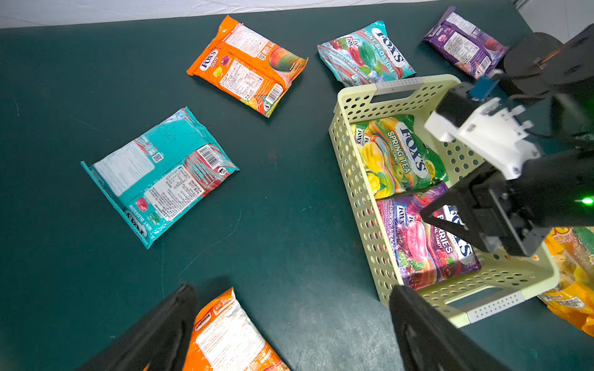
Operator: To touch the orange packet @ x=252, y=68 and then the Spring Tea packet @ x=403, y=165, should the gripper travel to the right or left?
(a) left (b) right
Robot: (b) right
Operator: Picture this frame reflected across its horizontal center line. On which side of the Spring Tea packet @ x=403, y=165, left or right, does the orange packet @ x=252, y=68 land?
(a) left (b) right
Robot: (a) left
Operator: In photo terms, if a rope tied to the pale green basket @ x=524, y=277 is pulled rightwards, does the pale green basket @ x=524, y=277 move away from the centre or toward the centre?
(a) toward the centre (b) away from the centre
Robot: (b) away from the centre
Operator: If the photo were mistakenly rotated 180 degrees and then flipped top-to-bottom, which side of centre would the pale green basket @ x=524, y=277 be on, right or left?
(a) right (b) left
Robot: (b) left
